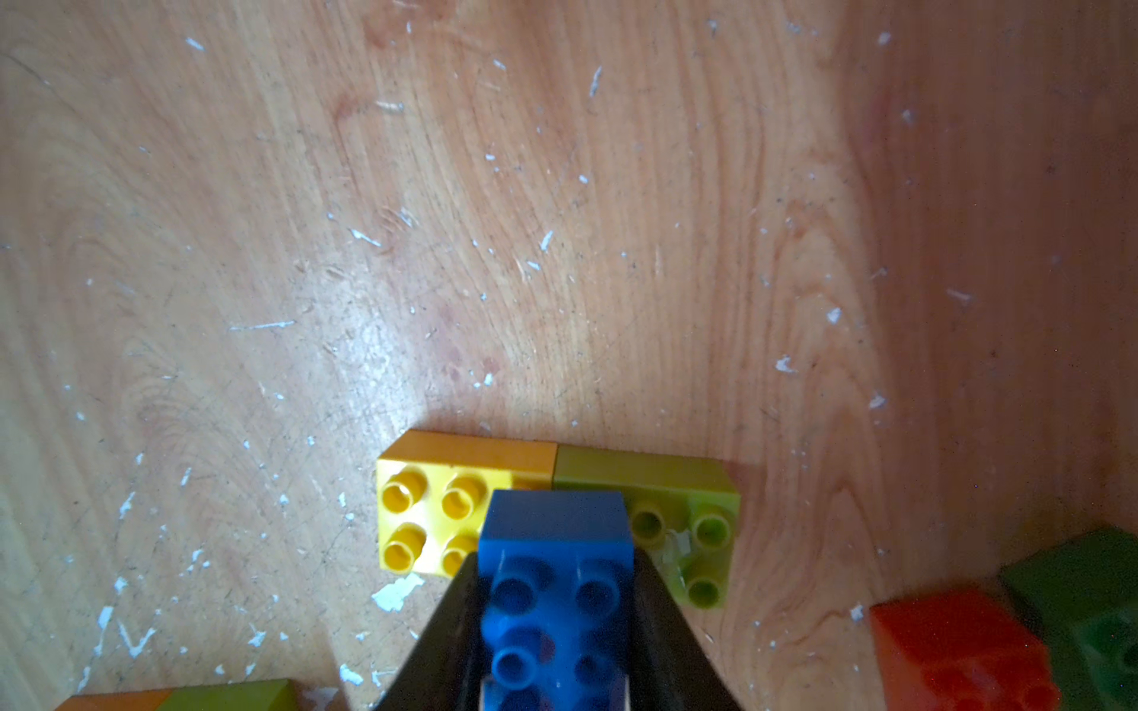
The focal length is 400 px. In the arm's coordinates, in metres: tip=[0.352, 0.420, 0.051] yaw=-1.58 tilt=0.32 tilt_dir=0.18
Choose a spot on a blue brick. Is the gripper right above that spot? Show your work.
Blue brick: pixel (555, 546)
Spot straight below the gripper: (561, 576)
Gap right in the image ≈ 0.000 m
Gap up in the image ≈ 0.017 m
Image right, in the arm's axes = (cos(yaw), sin(yaw)) = (cos(-1.58), sin(-1.58)) = (-0.009, -1.000)
Image up, in the arm's axes = (-sin(yaw), cos(yaw)) = (1.000, -0.009)
Move = gap right × image right + gap up × image up = 0.000 × (-0.009, -1.000) + 0.017 × (1.000, -0.009) = (0.017, 0.000) m
New position = tip + move = (0.352, 0.420) + (0.017, 0.000) = (0.369, 0.420) m
Distance to move = √(0.017² + 0.000²) = 0.017 m
Lined up (within 0.02 m)? 0.017 < 0.02, so yes
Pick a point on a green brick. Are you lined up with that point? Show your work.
Green brick: pixel (681, 495)
Spot straight below the gripper: (561, 576)
Gap right in the image ≈ 0.031 m
Gap up in the image ≈ 0.012 m
Image right, in the arm's axes = (cos(yaw), sin(yaw)) = (cos(-1.58), sin(-1.58)) = (-0.009, -1.000)
Image up, in the arm's axes = (-sin(yaw), cos(yaw)) = (1.000, -0.009)
Move = gap right × image right + gap up × image up = 0.031 × (-0.009, -1.000) + 0.012 × (1.000, -0.009) = (0.012, -0.031) m
New position = tip + move = (0.352, 0.420) + (0.012, -0.031) = (0.364, 0.389) m
Distance to move = √(0.012² + (-0.031)²) = 0.033 m
Lined up (within 0.02 m)? 0.033 ≥ 0.02, so no
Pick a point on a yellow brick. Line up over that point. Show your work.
Yellow brick: pixel (440, 475)
Spot straight below the gripper: (561, 576)
Gap right in the image ≈ -0.033 m
Gap up in the image ≈ 0.016 m
Image right, in the arm's axes = (cos(yaw), sin(yaw)) = (cos(-1.58), sin(-1.58)) = (-0.009, -1.000)
Image up, in the arm's axes = (-sin(yaw), cos(yaw)) = (1.000, -0.009)
Move = gap right × image right + gap up × image up = -0.033 × (-0.009, -1.000) + 0.016 × (1.000, -0.009) = (0.016, 0.033) m
New position = tip + move = (0.352, 0.420) + (0.016, 0.033) = (0.368, 0.453) m
Distance to move = √(0.016² + 0.033²) = 0.037 m
Lined up before moving (within 0.02 m)? 0.037 ≥ 0.02, so no
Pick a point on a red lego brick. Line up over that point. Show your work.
Red lego brick: pixel (962, 657)
Spot straight below the gripper: (561, 576)
Gap right in the image ≈ 0.106 m
Gap up in the image ≈ -0.027 m
Image right, in the arm's axes = (cos(yaw), sin(yaw)) = (cos(-1.58), sin(-1.58)) = (-0.009, -1.000)
Image up, in the arm's axes = (-sin(yaw), cos(yaw)) = (1.000, -0.009)
Move = gap right × image right + gap up × image up = 0.106 × (-0.009, -1.000) + (-0.027) × (1.000, -0.009) = (-0.028, -0.106) m
New position = tip + move = (0.352, 0.420) + (-0.028, -0.106) = (0.324, 0.314) m
Distance to move = √((-0.028)² + (-0.106)²) = 0.110 m
Lined up before moving (within 0.02 m)? 0.110 ≥ 0.02, so no
